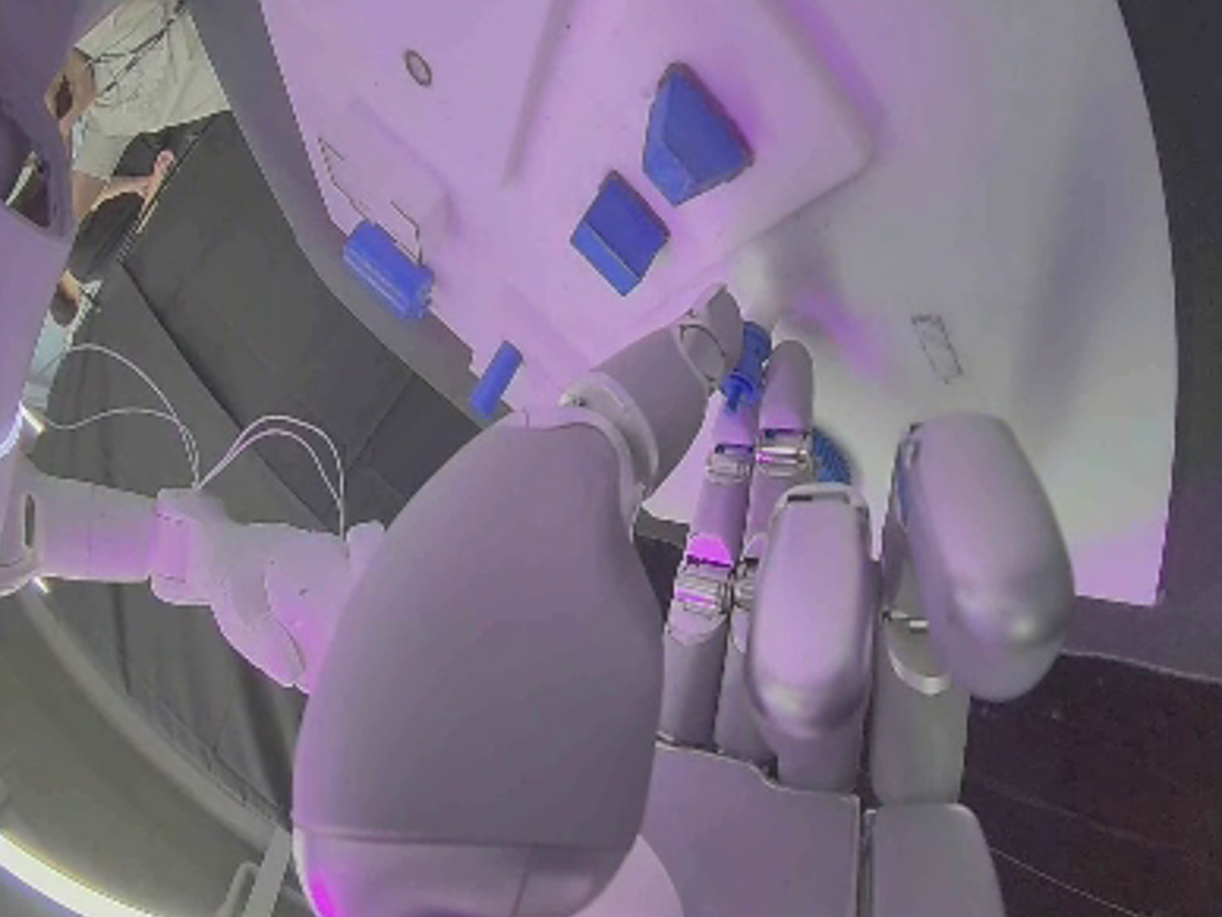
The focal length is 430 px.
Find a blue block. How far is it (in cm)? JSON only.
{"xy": [691, 146], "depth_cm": 7.5}
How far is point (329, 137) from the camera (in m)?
0.14
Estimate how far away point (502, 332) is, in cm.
25.9
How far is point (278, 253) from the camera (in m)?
0.98
